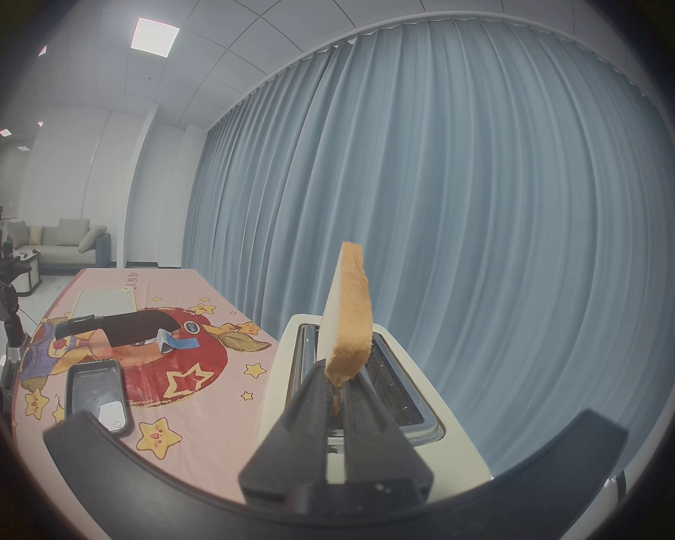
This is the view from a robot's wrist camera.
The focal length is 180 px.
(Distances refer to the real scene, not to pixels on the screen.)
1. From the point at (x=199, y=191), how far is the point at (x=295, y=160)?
2399 millimetres
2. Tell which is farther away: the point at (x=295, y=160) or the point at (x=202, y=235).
the point at (x=202, y=235)
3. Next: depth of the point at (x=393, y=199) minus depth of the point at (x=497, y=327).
234 millimetres
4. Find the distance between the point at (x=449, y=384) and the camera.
616 millimetres
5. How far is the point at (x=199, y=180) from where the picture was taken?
2436 millimetres
